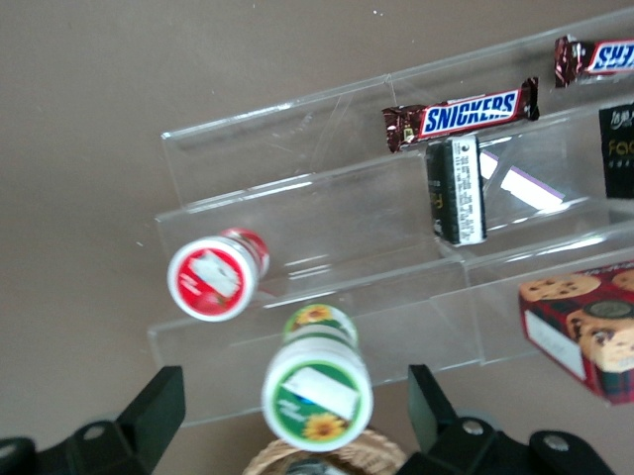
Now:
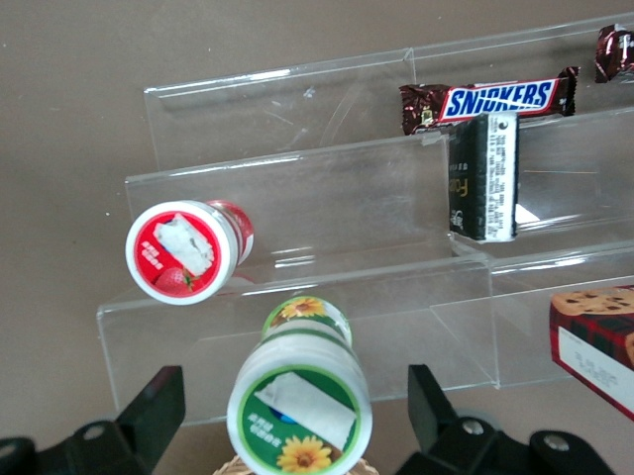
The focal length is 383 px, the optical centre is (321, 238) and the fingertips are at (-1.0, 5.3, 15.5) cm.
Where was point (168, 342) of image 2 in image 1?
[207, 350]
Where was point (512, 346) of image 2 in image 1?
[493, 328]
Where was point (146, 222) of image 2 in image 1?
[182, 258]
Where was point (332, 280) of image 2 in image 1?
[336, 289]
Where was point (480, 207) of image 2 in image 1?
[453, 217]
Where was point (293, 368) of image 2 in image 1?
[309, 363]
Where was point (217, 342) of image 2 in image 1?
[247, 346]
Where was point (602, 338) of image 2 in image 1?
[553, 319]
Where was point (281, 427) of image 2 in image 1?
[303, 408]
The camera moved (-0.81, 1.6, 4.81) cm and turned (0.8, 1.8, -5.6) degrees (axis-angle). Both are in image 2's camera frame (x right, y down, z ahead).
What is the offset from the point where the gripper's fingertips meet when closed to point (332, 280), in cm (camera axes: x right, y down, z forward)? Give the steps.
Same point in image 1: (336, 289)
Lens distortion: small
Without the rotation = (336, 289) rotated by (-0.8, -1.8, 5.6) degrees = (319, 295)
Disparity in y = 295 - 280 = 15 px
Pixels from centre = 295 - 238 = 57 px
Depth = (focal length · move down - pixels from centre · move ahead) / disparity = (383 · 1.6 - 57 · 4.81) / 15 = (612.8 - 274.17) / 15 = 338.63 / 15 = 22.6 cm
Right of the camera = (x - centre x) · depth / focal length = (332 - 321) · 22.6 / 383 = 0.6 cm
Down from the camera = (y - centre y) · depth / focal length = (280 - 238) · 22.6 / 383 = 2.5 cm
Offset = (right, down, depth) - fingertips = (0.6, 2.5, 22.6) - (-1.0, 5.3, 15.5) = (1.6, -2.8, 7.1) cm
Between the fingers? no
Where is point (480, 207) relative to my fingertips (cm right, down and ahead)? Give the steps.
Same point in image 1: (453, 217)
Lens distortion: small
Without the rotation = (453, 217) rotated by (-0.8, -1.8, 5.6) degrees = (441, 235)
Disparity in x = 441 - 480 = -39 px
Pixels from centre = 441 - 321 = 120 px
Depth = (focal length · move right - pixels from centre · move ahead) / disparity = (383 · (-0.81) - 120 · 4.81) / (-39) = (-310.23 - 577.2) / (-39) = -887.43 / (-39) = 22.8 cm
Right of the camera = (x - centre x) · depth / focal length = (480 - 321) · 22.8 / 383 = 9.5 cm
Down from the camera = (y - centre y) · depth / focal length = (207 - 238) · 22.8 / 383 = -1.8 cm
Offset = (right, down, depth) - fingertips = (9.5, -1.8, 22.8) - (-1.0, 5.3, 15.5) = (10.5, -7.1, 7.3) cm
Between the fingers? no
